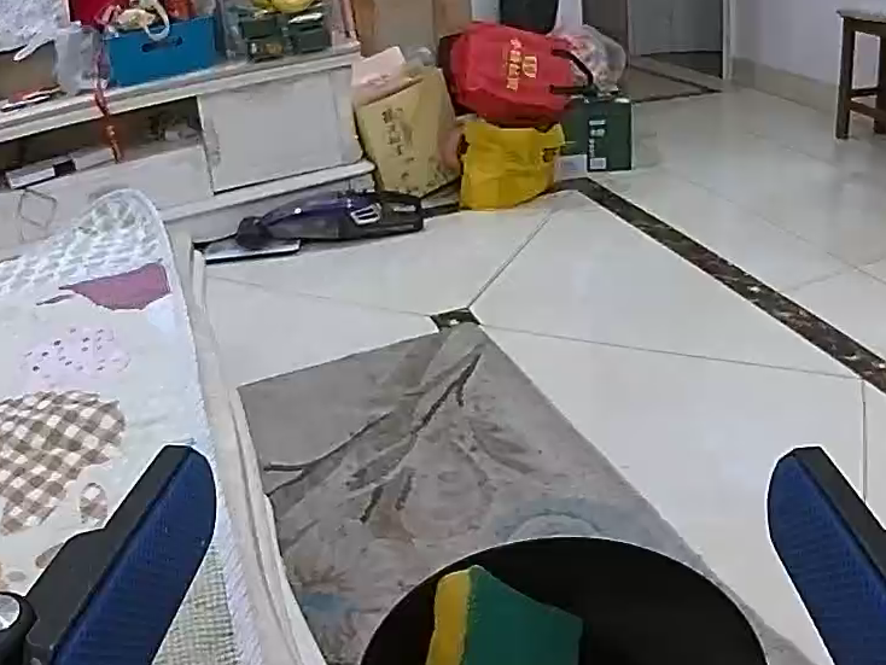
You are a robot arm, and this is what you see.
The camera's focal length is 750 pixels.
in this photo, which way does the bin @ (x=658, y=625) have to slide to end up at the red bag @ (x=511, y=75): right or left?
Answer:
left
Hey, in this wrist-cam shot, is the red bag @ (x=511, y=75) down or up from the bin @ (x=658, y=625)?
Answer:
up
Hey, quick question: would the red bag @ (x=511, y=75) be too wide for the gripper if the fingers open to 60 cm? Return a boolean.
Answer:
False
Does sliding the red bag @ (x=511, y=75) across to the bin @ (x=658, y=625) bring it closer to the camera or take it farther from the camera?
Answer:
closer
